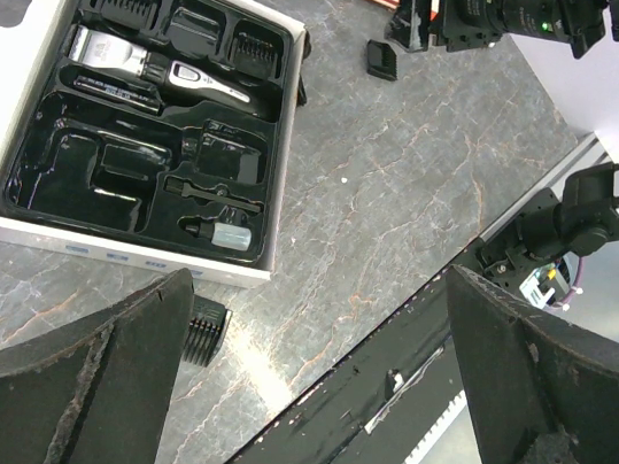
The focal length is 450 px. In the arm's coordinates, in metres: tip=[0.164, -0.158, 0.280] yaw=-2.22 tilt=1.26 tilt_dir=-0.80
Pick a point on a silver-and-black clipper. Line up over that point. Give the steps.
Silver-and-black clipper: pixel (156, 66)
Spot straight below the gripper: (180, 336)
Gap right in the picture ≈ -0.051 m
Gap up in the picture ≈ 0.223 m
Picture right, in the arm's axes = (cos(yaw), sin(yaw)) = (cos(-2.22), sin(-2.22)) = (-0.605, -0.797)
Picture up, in the arm's axes = (-sin(yaw), cos(yaw)) = (0.797, -0.605)
Move = gap right × picture right + gap up × picture up = -0.051 × (-0.605, -0.797) + 0.223 × (0.797, -0.605) = (0.209, -0.094) m
Target = tip + move = (0.164, -0.158) + (0.209, -0.094) = (0.373, -0.252) m
Length of the move = √(0.209² + (-0.094)²) = 0.229 m
Lined up to begin with (within 0.02 m)? 0.229 ≥ 0.02, so no
